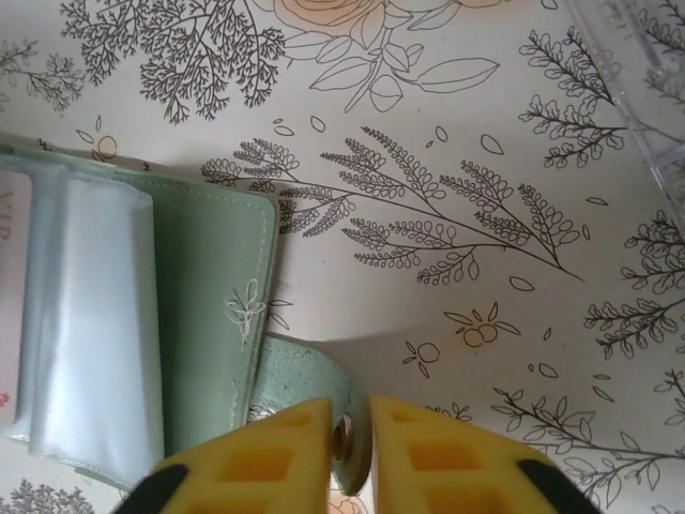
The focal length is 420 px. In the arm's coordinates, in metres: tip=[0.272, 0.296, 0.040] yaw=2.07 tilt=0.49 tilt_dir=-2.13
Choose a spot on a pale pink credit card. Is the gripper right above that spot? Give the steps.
Pale pink credit card: at (15, 184)
Where the gripper would land: (373, 380)
Gap right in the picture ≈ -0.112 m
Gap up in the picture ≈ 0.060 m
Picture right, in the arm's axes = (cos(yaw), sin(yaw)) = (cos(2.07), sin(2.07)) = (-0.479, 0.878)
Picture up, in the arm's axes = (-sin(yaw), cos(yaw)) = (-0.878, -0.479)
Move = gap right * picture right + gap up * picture up = -0.112 * (-0.479, 0.878) + 0.060 * (-0.878, -0.479) = (0.001, -0.127) m
Target = tip + move = (0.272, 0.296) + (0.001, -0.127) = (0.273, 0.169) m
Distance to move = sqrt(0.001^2 + (-0.127)^2) = 0.127 m
Lined up (within 0.02 m)? 0.127 >= 0.02, so no
